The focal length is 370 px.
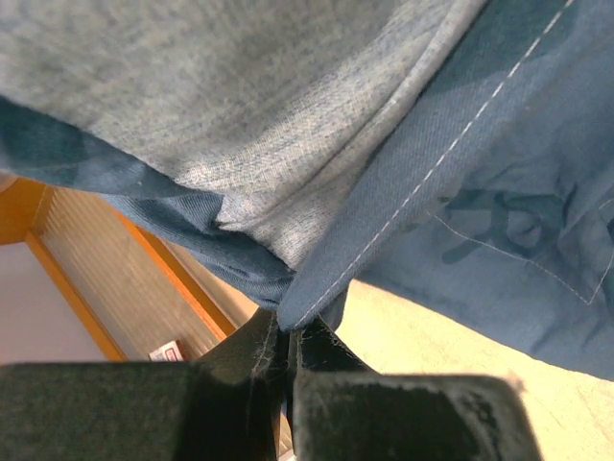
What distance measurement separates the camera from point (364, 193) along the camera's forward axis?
81 millimetres

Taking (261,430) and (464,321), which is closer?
(261,430)

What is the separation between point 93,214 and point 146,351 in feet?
0.557

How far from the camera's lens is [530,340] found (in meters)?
0.202

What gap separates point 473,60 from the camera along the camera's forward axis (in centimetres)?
6.9

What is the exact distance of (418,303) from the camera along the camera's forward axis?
239 millimetres

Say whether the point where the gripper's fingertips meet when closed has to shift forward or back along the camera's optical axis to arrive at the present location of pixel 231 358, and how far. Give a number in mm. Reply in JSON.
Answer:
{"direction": "back", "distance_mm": 69}

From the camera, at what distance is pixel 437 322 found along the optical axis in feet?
0.796

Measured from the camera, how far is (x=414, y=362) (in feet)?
0.841

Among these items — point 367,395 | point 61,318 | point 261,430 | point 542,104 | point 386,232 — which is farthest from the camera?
point 61,318

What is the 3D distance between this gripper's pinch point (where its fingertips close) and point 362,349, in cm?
14.9

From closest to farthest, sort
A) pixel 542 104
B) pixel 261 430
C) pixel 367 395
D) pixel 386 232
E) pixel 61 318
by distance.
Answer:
1. pixel 367 395
2. pixel 261 430
3. pixel 386 232
4. pixel 542 104
5. pixel 61 318

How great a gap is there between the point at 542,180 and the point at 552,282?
5.4cm

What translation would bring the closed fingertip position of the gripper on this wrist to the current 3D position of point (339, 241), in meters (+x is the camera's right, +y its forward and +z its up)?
(0.014, -0.063, 0.023)

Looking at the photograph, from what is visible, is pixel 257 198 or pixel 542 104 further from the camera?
pixel 542 104

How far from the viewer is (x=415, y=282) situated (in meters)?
0.235

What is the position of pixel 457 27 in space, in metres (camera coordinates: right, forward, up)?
(0.027, 0.069, 0.038)

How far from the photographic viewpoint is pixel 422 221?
0.227m

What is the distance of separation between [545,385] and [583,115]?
0.494ft

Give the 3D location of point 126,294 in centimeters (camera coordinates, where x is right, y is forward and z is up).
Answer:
(-21.3, 42.6, -6.9)

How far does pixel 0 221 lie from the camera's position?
442 mm

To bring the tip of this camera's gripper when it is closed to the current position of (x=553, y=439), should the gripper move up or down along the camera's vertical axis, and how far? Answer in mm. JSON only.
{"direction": "down", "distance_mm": 97}

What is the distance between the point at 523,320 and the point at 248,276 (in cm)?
16.8

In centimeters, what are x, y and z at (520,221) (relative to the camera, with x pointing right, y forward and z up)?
(11.3, 20.1, 0.7)

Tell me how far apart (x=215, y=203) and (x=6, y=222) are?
19.63 inches

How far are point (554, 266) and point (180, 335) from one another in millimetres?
337

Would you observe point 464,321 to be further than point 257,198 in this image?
Yes
